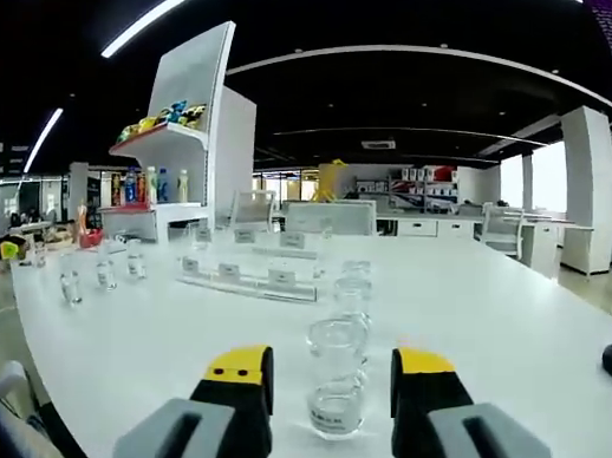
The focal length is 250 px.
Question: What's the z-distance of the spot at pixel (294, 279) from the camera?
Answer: ~42.4 centimeters

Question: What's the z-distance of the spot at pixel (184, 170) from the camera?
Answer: ~120.7 centimeters

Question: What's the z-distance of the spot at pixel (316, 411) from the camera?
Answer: ~13.5 centimeters

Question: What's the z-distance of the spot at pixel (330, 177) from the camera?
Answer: ~271.1 centimeters

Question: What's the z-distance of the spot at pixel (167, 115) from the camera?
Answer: ~99.9 centimeters

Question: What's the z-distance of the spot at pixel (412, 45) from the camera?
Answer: ~206.8 centimeters

